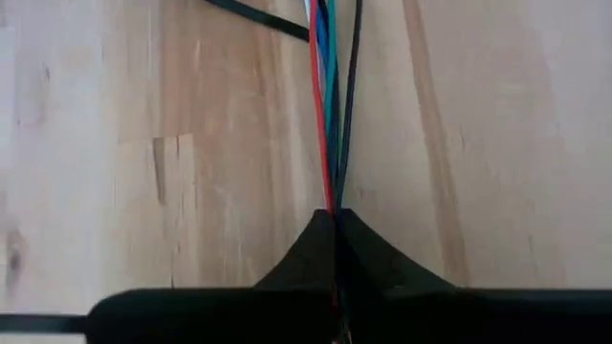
depth of point (x=464, y=259): 8.9 cm.
point (x=96, y=105) distance from viewpoint: 11.3 cm.
depth of point (x=35, y=240): 11.2 cm.
which nearer point (x=43, y=306) or point (x=556, y=282): Point (x=556, y=282).
3D dist point (x=464, y=259) to point (x=556, y=282): 2.5 cm.
point (x=244, y=152) camera distance: 10.4 cm.
point (x=427, y=14) distance to camera: 9.8 cm.
point (x=244, y=152) ↔ point (x=427, y=14) distance: 7.4 cm.
